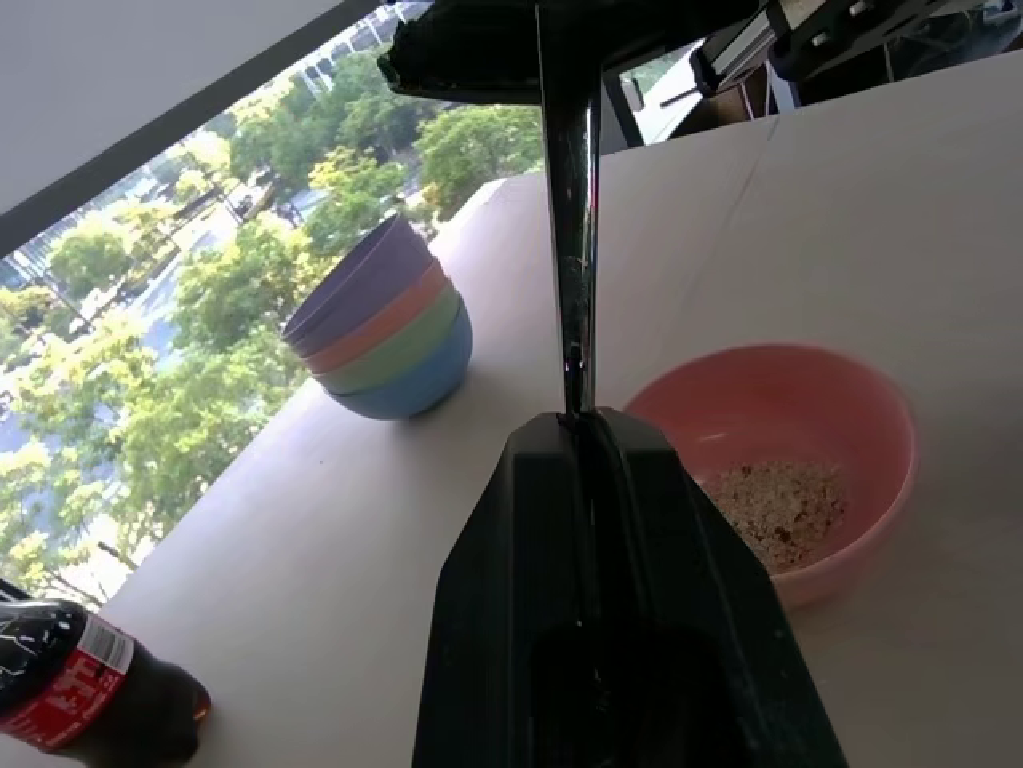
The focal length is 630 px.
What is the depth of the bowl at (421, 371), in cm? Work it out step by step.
Real size ~ 10.3 cm
Endpoints: (358, 414), (472, 339)
Size in the image = sqrt((472 - 358)**2 + (414 - 339)**2) = 136 px
Depth = focal length * real size / size in the image = 630 * 10.3 / 136 = 47.7 cm
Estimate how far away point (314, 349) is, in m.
0.446
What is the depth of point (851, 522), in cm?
24.6
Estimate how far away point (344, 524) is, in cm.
40.8
